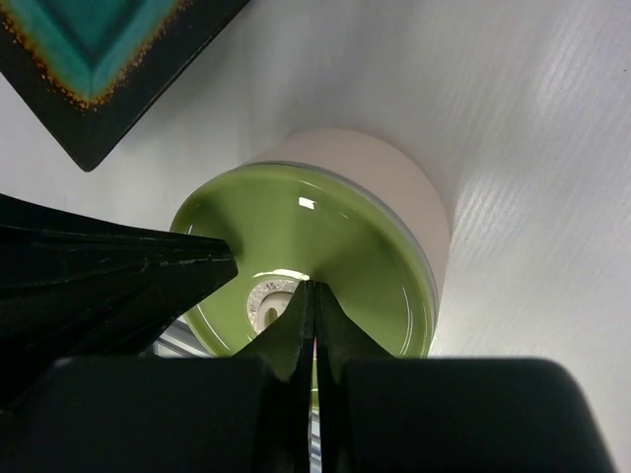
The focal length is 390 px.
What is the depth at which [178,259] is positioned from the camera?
131 millimetres

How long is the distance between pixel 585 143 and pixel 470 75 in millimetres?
52

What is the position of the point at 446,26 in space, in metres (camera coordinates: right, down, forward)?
(0.050, -0.084, 0.150)

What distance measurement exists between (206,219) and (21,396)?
0.079m

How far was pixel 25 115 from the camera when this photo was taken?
10.66 inches

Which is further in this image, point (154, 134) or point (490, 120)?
point (154, 134)

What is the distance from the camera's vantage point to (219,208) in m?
0.146

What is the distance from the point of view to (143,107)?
0.633ft

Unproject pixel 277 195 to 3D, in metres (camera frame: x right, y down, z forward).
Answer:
(-0.015, -0.016, 0.134)

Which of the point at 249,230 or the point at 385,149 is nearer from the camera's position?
the point at 249,230

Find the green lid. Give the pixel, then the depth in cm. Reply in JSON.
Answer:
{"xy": [345, 236], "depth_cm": 13.1}

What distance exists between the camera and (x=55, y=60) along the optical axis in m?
0.214

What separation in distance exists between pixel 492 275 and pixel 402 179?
77 mm

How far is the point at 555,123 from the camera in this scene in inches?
5.97

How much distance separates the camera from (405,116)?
0.173 m

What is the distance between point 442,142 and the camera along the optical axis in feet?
0.564

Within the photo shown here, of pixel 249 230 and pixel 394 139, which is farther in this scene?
pixel 394 139

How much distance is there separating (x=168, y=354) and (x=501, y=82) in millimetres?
340

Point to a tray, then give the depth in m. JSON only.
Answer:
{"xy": [99, 118], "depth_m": 0.217}
